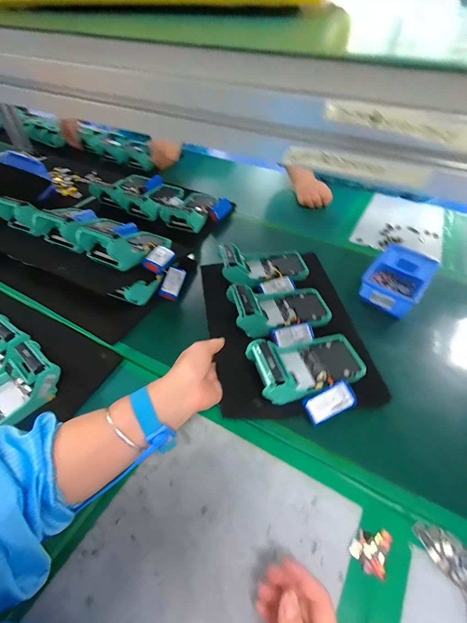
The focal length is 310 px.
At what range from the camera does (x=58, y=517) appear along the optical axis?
297 millimetres

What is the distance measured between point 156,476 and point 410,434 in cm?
42.7

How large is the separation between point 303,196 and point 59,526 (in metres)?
0.845

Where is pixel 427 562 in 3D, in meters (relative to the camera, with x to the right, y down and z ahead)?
(0.215, 0.278, 0.343)

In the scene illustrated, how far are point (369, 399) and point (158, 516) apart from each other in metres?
0.326

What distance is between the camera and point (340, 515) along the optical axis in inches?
14.62

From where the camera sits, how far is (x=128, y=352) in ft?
1.751

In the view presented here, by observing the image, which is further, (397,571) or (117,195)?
(117,195)

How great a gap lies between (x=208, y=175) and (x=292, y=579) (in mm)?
1093

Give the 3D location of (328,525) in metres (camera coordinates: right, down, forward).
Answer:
(0.112, 0.252, 0.365)

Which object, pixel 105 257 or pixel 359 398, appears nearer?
pixel 359 398

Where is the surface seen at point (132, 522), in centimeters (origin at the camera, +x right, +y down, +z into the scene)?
(-11.7, 24.6, 36.0)

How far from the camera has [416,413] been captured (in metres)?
0.546

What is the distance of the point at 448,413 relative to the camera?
0.517 meters

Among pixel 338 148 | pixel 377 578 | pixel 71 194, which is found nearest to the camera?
pixel 338 148

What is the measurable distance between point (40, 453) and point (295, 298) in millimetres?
429

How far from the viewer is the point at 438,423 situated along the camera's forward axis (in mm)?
520

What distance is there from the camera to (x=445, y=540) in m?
0.351

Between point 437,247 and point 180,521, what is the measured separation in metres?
0.758

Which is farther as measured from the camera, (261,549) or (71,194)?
(71,194)

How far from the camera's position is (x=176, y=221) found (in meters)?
0.733

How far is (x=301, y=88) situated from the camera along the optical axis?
175 millimetres

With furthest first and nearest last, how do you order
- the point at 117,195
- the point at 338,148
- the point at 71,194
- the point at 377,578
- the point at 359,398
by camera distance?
the point at 71,194 → the point at 117,195 → the point at 359,398 → the point at 377,578 → the point at 338,148
